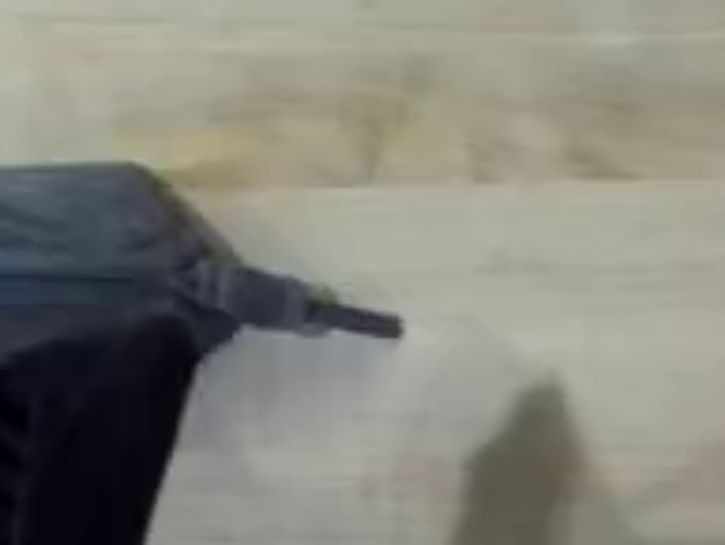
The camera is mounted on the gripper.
Prompt: What distance is point x=632, y=377 from the camera at, in centimetres? Reply in plain English.
Response: 42.7 centimeters from the camera.

Prompt: How far off is point x=437, y=39 from whoever took this picture, in centimetres? Reply in plain English.
Response: Point x=437, y=39 sits about 46.3 centimeters away.

Prompt: what is distance of point x=362, y=107 to the camera
Answer in centimetres. Reply in plain English.
Response: Maybe 46.3 centimeters.

Prompt: Less than 50 centimeters from the camera: is that where point x=279, y=325 is?
Response: Yes

Prompt: How far away does point x=283, y=358 sit from the point where this was shot, in centimetres? Reply in plain English.
Response: About 45.2 centimeters.

Prompt: Depth to point x=407, y=189, please. Answer in centimetres. Reply in plain English.
Response: Its depth is about 45.4 centimeters.

